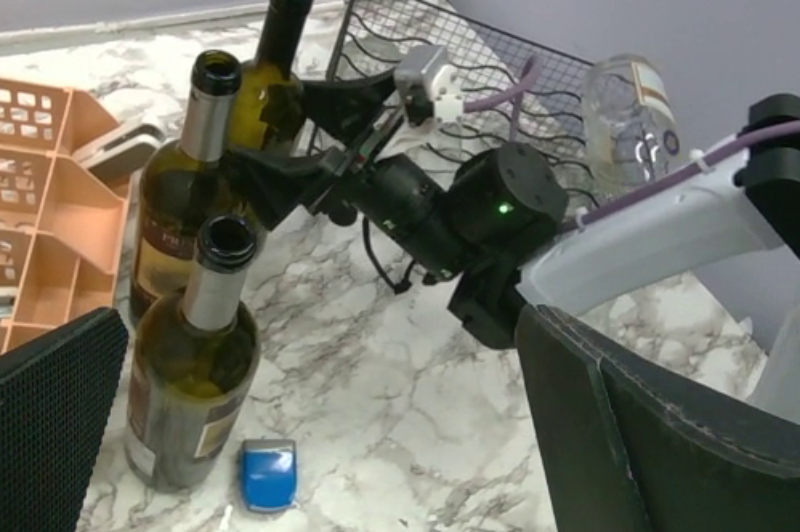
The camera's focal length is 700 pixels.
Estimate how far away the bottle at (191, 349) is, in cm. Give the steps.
Actual span ≈ 7.0 cm
Opposite edges: (138, 332), (254, 371)
Span in the image = √((254 - 138)² + (371 - 332)²) = 122 px
Distance from the camera = focal length × actual span / span in the image = 700 × 7.0 / 122 = 40.2 cm
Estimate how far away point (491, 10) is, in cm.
107.2
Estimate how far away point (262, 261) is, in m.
0.683
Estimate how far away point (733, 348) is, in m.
0.806
